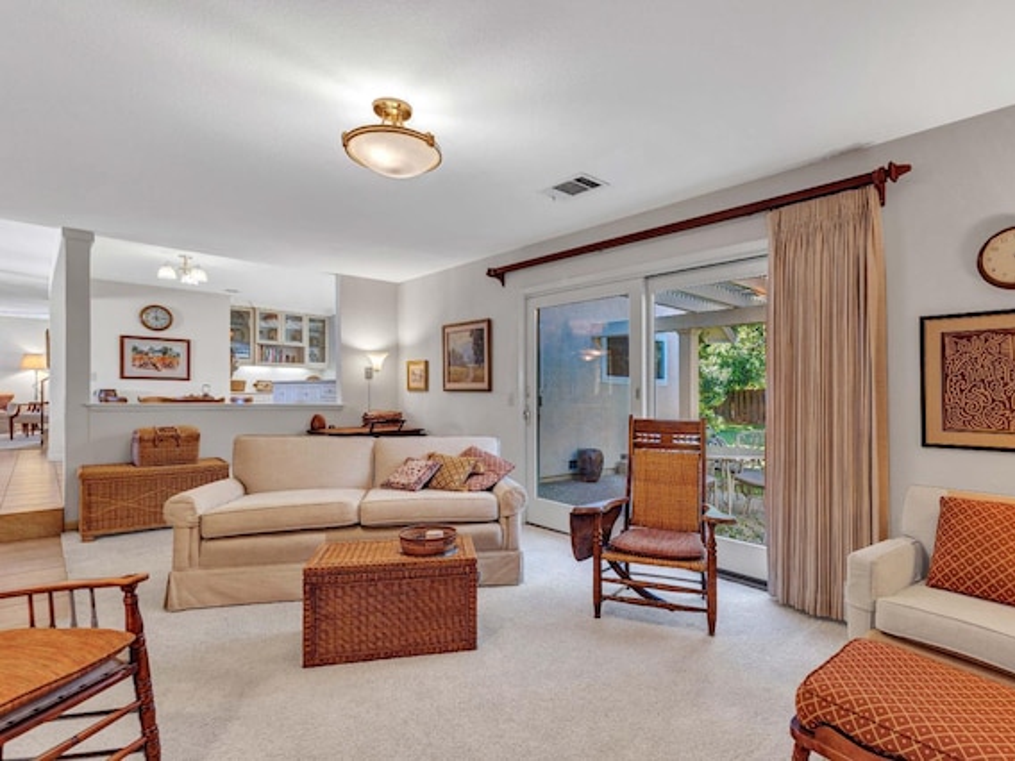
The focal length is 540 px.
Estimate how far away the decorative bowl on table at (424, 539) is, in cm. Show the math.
Edge pixels: (398, 541), (457, 539)
Actual size: about 27.9 cm
Size in the image = sqrt((457 - 398)^2 + (541 - 539)^2) = 59 px
Depth = focal length * actual size / size in the image = 540 * 27.9 / 59 = 255.4 cm
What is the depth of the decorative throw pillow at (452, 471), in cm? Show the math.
Edge pixels: (430, 459), (473, 459)
Actual size: about 29.3 cm
Size in the image = 473 - 430 = 43 px
Depth = focal length * actual size / size in the image = 540 * 29.3 / 43 = 368.0 cm
